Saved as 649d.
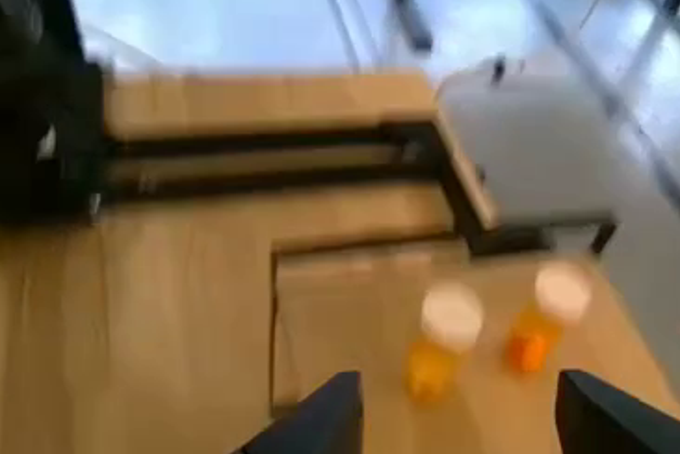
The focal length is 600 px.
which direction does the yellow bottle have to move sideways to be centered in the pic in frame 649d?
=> Left
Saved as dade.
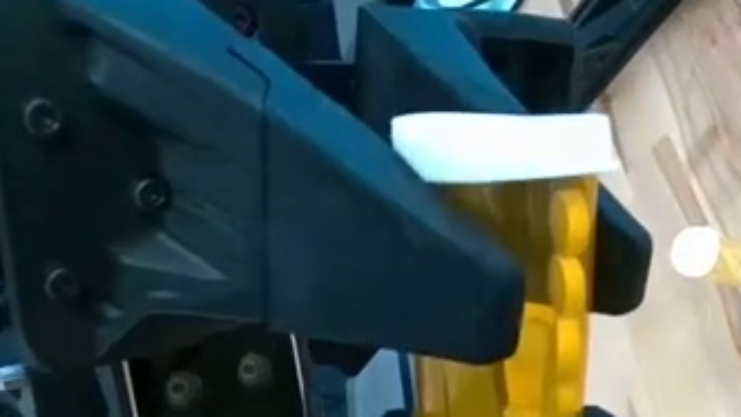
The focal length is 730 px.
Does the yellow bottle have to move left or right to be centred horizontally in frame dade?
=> Left
